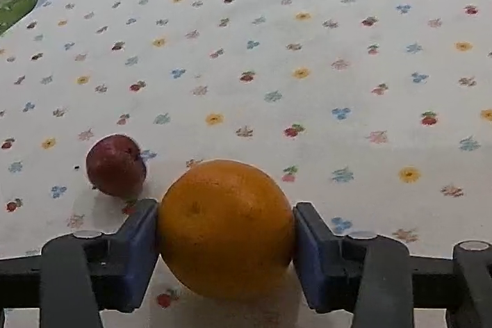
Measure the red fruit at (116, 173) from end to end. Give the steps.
True span ≈ 2.4 cm
Edges: (116, 135), (116, 196)
Span in the image = 196 - 135 = 61 px
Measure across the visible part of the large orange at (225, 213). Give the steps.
True span ≈ 3.6 cm
Edges: (225, 160), (225, 298)
Span in the image = 298 - 160 = 138 px
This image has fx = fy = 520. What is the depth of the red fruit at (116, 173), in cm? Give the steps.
Depth = focal length * true span / span in the image = 520 * 2.4 / 61 = 20.5 cm
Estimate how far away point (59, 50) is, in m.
0.311
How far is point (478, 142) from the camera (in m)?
0.186
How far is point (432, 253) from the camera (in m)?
0.154
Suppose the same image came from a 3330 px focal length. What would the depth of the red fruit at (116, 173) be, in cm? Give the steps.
Depth = focal length * true span / span in the image = 3330 * 2.4 / 61 = 131.0 cm
